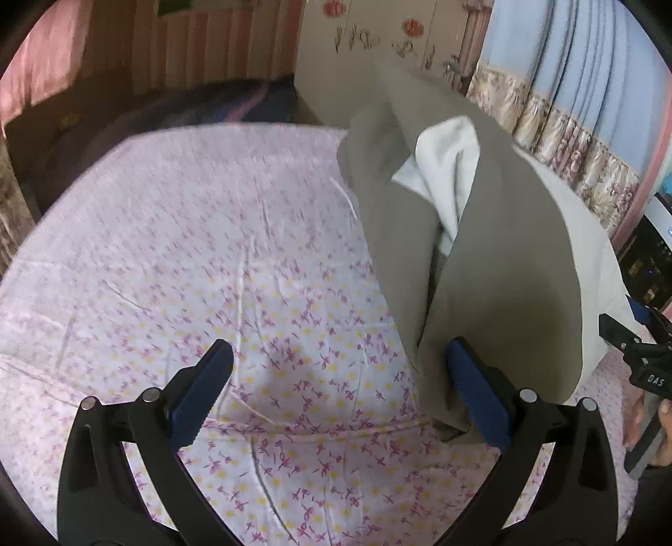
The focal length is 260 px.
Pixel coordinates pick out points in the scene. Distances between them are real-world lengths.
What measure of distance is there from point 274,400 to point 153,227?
0.615 ft

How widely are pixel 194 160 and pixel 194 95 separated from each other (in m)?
2.151

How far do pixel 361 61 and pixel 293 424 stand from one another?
277.7cm

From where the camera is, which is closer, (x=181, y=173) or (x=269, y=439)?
(x=269, y=439)

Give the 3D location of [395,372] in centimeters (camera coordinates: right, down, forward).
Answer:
(3.4, 6.0, 14.1)

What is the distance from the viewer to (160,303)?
145 millimetres

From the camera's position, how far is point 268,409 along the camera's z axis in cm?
11.7

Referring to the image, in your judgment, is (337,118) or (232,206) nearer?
(232,206)

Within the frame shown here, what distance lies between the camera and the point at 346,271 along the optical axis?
0.632 ft

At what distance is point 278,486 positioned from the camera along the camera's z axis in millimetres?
88

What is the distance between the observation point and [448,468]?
100 mm

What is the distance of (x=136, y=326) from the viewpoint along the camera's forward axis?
129mm

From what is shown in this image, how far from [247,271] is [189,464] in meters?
0.134

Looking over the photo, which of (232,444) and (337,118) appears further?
(337,118)

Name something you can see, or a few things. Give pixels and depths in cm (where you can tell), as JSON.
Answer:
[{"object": "grey-green garment", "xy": [496, 269]}, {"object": "pale pink sheet", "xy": [189, 252], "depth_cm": 18.1}]

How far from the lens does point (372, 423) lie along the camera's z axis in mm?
118

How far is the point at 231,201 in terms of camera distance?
9.17 inches

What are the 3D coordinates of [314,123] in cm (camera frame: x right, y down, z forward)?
(-23.6, -153.9, 239.8)
